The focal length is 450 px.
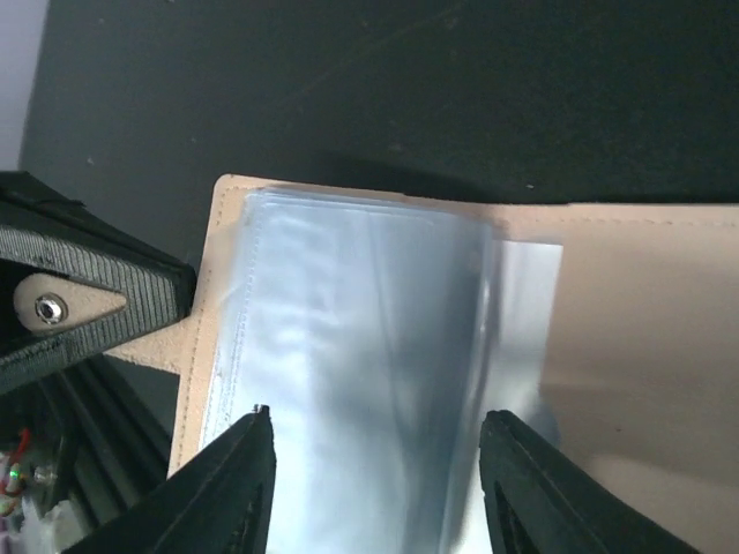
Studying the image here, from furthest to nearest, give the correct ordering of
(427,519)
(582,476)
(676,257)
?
(427,519) > (676,257) > (582,476)

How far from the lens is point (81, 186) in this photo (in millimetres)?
344

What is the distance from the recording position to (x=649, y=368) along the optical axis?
0.291 feet

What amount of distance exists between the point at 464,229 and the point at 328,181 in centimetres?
6.3

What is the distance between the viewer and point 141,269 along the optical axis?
12.5cm

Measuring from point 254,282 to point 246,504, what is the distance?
6.4 centimetres

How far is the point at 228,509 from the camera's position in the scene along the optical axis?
0.067 meters

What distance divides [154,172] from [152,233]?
0.118 feet

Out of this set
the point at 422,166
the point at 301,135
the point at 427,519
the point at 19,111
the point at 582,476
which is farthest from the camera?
the point at 19,111

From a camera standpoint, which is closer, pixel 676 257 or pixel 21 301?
pixel 676 257

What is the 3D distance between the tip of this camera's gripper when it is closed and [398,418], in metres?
0.014

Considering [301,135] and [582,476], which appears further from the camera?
[301,135]

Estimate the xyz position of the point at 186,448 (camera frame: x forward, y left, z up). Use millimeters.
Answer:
(130, 52, -49)

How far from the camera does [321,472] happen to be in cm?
11.5

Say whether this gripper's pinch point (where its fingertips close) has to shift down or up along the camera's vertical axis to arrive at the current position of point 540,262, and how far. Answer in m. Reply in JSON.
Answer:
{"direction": "up", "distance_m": 0.037}

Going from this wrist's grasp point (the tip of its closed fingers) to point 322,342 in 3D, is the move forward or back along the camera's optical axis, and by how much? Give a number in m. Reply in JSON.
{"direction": "forward", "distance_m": 0.023}

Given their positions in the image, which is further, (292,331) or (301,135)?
(301,135)

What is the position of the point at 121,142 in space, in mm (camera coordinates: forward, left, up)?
(293, 159, 89)

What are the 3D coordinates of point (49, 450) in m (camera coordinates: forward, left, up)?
(0.291, 0.206, -0.112)

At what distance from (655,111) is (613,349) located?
0.050 meters

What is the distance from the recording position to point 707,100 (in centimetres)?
8.6

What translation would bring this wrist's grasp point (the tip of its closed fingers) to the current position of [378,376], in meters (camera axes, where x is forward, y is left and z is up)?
(0.016, 0.000, 0.009)

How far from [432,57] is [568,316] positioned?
84mm

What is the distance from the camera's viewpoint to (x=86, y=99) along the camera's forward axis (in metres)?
0.357

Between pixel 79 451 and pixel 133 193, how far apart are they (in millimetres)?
167

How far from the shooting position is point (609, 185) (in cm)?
9.7

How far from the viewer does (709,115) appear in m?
0.086
